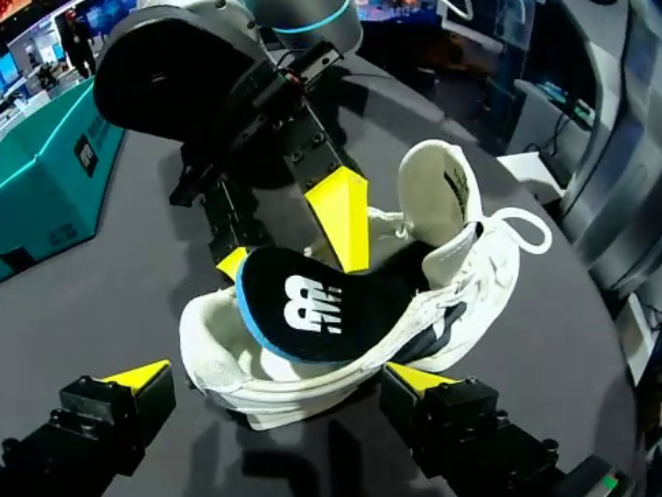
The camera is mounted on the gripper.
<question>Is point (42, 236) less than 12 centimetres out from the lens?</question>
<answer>no</answer>
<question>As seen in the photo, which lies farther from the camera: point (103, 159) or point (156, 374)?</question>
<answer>point (103, 159)</answer>
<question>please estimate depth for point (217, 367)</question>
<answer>~11.3 centimetres</answer>
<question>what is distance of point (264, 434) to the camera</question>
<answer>~18.2 centimetres</answer>
